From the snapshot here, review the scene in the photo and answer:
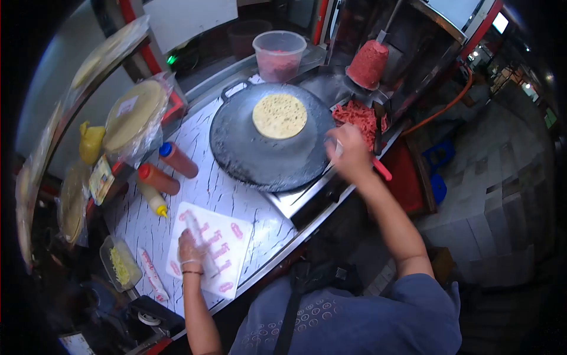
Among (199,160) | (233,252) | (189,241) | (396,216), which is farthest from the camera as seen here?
(199,160)

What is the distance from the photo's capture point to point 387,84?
60.7cm

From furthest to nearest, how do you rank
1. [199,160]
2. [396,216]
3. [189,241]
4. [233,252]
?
[199,160] > [233,252] > [189,241] > [396,216]

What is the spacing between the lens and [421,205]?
0.723 metres

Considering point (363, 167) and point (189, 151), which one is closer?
point (363, 167)

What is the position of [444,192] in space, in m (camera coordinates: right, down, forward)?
(1.591, 0.087, 1.372)

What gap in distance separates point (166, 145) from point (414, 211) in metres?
1.052

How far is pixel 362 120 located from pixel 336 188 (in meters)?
0.268

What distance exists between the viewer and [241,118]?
47.2 centimetres

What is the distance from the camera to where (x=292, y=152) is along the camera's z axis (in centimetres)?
45.6

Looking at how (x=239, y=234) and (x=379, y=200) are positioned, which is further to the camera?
(x=239, y=234)

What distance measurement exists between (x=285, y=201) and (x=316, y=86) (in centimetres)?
54.8

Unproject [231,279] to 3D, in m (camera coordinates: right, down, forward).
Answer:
(-0.179, 0.292, 0.482)

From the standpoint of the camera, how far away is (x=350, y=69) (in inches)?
20.12

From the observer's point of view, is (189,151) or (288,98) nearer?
(288,98)

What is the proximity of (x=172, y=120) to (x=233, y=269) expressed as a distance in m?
0.628

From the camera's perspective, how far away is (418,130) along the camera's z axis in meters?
1.863

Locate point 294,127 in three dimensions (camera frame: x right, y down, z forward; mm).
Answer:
(11, -152, 476)

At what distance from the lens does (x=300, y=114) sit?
19.21 inches

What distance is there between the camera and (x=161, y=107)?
1.070 feet

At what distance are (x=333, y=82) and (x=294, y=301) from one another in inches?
34.97

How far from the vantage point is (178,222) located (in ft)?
1.705

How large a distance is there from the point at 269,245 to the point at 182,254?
264mm
